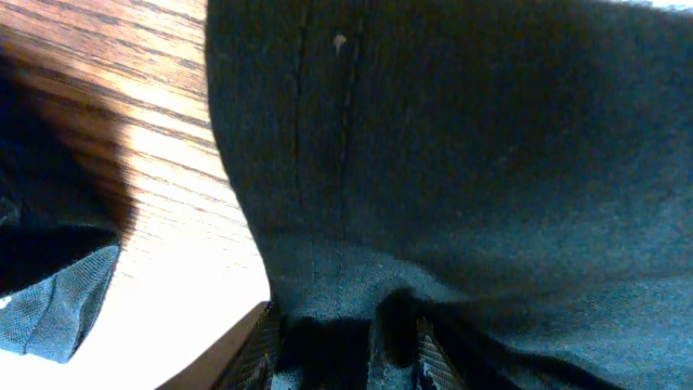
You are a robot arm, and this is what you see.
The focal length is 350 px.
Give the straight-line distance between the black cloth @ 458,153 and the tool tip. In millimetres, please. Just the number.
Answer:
54
